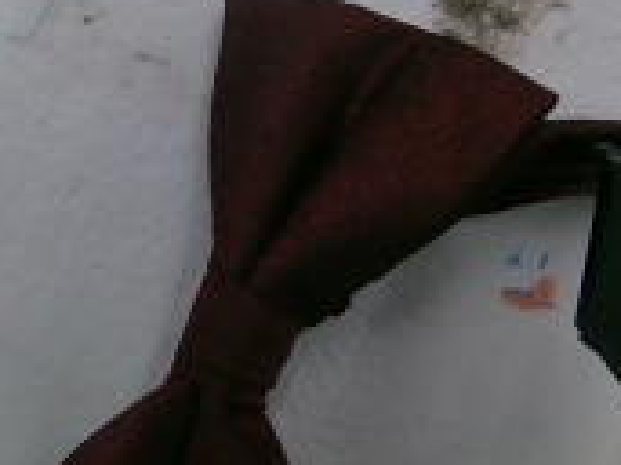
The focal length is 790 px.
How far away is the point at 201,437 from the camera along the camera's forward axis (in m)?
0.13

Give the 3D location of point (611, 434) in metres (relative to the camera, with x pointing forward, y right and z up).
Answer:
(0.141, 0.048, -0.032)

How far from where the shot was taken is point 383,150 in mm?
128

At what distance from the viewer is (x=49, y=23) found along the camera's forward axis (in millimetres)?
146

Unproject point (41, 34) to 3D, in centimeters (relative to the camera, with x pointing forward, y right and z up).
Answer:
(14.6, -5.2, 3.9)

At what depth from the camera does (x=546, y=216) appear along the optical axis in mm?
146

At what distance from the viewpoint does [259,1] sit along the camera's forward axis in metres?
0.14

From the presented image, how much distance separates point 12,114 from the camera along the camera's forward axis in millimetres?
144

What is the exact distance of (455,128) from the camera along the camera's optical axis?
12.7 centimetres

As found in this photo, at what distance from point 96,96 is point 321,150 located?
0.150 feet

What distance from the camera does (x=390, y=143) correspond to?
0.13 metres

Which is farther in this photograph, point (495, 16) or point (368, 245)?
point (495, 16)

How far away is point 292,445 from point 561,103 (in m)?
0.08

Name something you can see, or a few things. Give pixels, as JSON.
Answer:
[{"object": "maroon bow tie", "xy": [325, 194]}]

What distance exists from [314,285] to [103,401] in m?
0.04
